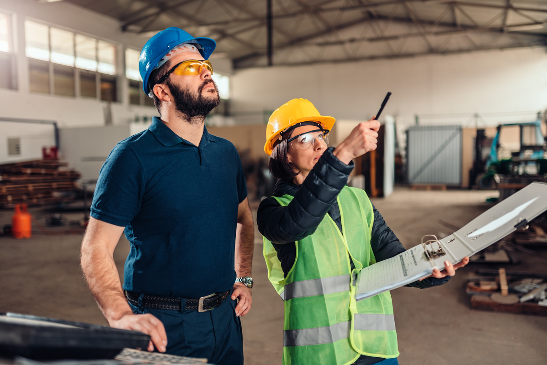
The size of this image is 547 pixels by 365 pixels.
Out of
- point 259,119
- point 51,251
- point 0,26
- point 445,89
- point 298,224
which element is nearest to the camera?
point 298,224

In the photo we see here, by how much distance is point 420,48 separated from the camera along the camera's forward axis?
2097 centimetres

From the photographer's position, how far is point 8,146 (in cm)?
1310

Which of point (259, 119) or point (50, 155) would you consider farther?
point (259, 119)

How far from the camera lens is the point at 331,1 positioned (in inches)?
720

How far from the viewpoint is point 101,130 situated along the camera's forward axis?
14.3 metres

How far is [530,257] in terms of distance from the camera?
22.1 ft

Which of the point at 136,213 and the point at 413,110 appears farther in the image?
the point at 413,110

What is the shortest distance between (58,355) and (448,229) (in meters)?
9.28

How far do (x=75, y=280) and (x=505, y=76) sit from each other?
2104 cm

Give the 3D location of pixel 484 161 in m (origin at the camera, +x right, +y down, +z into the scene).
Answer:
(9.24, -0.93, 16.88)

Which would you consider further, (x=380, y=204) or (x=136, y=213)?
(x=380, y=204)

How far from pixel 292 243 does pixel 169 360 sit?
33.3 inches

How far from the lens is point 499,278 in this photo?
5145 mm

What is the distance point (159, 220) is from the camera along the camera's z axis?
5.34ft

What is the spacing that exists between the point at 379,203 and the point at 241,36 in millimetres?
13040

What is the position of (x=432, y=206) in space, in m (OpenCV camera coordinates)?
(5.13, 0.78, 12.41)

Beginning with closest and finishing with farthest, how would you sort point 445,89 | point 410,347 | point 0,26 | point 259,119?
point 410,347
point 0,26
point 445,89
point 259,119

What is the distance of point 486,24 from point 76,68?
728 inches

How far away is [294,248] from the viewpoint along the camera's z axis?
1.70 metres

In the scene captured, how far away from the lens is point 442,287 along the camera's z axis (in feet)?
17.6

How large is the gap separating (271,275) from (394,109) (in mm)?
21242

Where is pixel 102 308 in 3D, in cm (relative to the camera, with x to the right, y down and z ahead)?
(-62, 46, 140)
